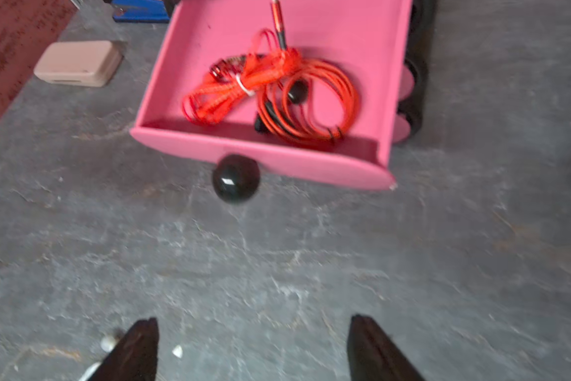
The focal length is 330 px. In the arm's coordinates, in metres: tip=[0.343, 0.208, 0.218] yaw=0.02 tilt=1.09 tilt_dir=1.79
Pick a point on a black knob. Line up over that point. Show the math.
Black knob: pixel (236, 176)
Spot straight below the gripper: (347, 369)
Error right in the picture: about -0.032 m
Error up in the picture: about 0.086 m
Picture right, in the arm's axes = (cos(yaw), sin(yaw)) = (cos(0.02), sin(0.02)) = (1.000, 0.020)
Picture up, in the arm's axes = (-sin(yaw), cos(yaw)) = (-0.020, 1.000)
Move = error right * picture right + error up * picture up = -0.032 * (1.000, 0.020) + 0.086 * (-0.020, 1.000) = (-0.034, 0.085) m
New position = tip + move = (0.343, 0.208) + (-0.034, 0.085) = (0.309, 0.293) m
Distance to move = sqrt((-0.034)^2 + 0.085^2) = 0.092 m
Lined up already (within 0.02 m)? 0.092 >= 0.02, so no
